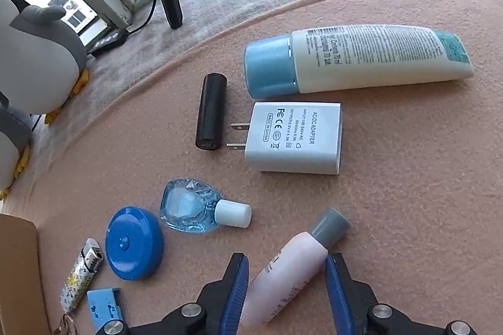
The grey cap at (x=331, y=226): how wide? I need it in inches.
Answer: 0.7 in
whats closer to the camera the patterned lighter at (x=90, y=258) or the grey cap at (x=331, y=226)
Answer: the grey cap
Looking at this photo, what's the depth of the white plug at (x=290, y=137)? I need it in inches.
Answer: 5.1 in
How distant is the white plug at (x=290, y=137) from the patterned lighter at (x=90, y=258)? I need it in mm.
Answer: 176 mm
